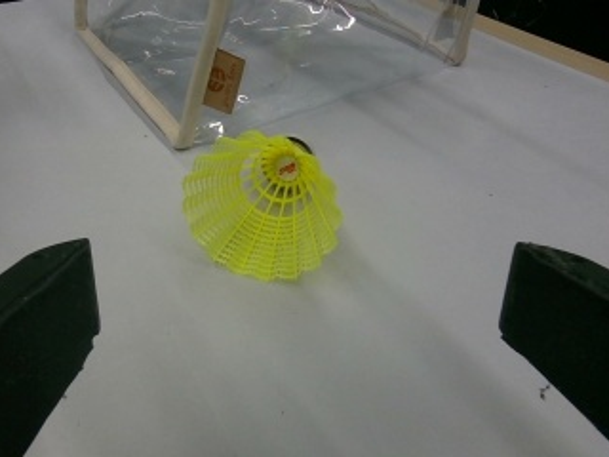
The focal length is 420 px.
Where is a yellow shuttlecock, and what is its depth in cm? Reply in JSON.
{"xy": [261, 210], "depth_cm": 20.1}
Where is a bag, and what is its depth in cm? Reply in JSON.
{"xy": [221, 63], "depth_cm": 22.3}
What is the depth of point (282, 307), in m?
0.171
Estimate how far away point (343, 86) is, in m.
0.299
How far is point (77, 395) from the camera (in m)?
0.144
